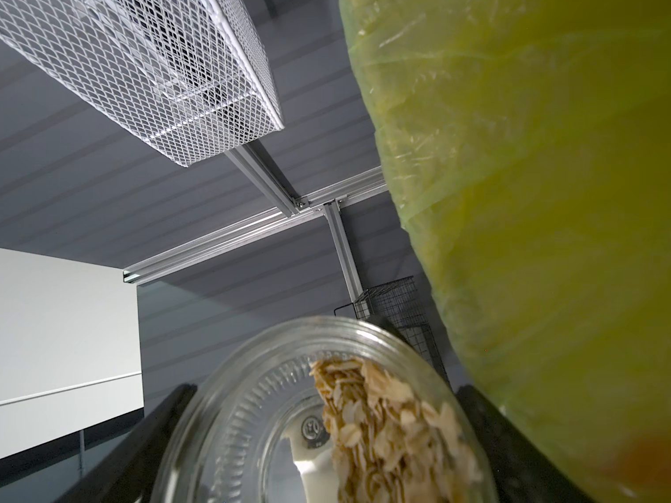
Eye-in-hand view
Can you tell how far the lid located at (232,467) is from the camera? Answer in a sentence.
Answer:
The lid located at (232,467) lies at roughly 9 centimeters from the camera.
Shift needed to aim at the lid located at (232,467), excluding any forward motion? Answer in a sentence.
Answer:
To face the lid located at (232,467) head-on, the hand should translate 3 centimeters left and 1 centimeter down.
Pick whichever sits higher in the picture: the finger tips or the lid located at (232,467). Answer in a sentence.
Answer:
The finger tips are higher in the picture.
